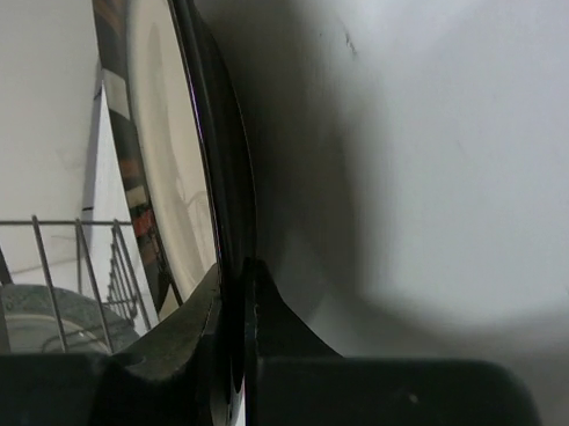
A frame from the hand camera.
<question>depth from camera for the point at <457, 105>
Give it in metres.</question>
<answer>The depth is 0.092 m.</answer>
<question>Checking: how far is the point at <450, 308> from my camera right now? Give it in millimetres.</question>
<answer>Estimated at 103 mm.</answer>
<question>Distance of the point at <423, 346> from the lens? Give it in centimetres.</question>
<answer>Roughly 11.3 cm.</answer>
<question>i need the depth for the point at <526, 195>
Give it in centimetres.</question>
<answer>Approximately 8.3 cm.</answer>
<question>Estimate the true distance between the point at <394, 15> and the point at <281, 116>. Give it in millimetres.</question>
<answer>57 mm</answer>
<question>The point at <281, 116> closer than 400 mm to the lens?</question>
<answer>yes</answer>
